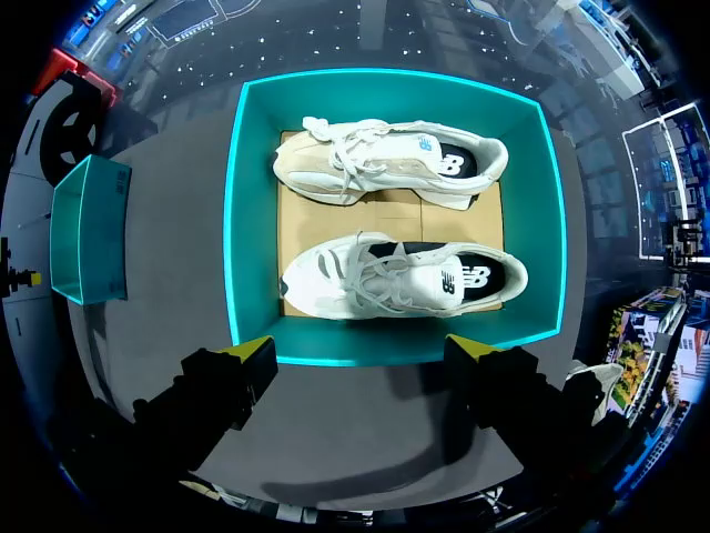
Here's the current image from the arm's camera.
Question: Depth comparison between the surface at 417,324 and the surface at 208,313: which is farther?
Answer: The surface at 208,313.

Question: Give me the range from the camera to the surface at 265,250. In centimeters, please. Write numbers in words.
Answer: Twenty-eight centimetres.

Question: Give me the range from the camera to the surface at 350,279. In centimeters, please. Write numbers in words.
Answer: Twenty-five centimetres.

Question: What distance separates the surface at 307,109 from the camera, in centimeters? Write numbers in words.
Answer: Twenty-six centimetres.

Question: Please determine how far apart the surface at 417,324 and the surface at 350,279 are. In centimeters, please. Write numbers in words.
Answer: Eleven centimetres.

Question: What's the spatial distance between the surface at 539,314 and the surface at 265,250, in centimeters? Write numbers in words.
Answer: Thirty-seven centimetres.

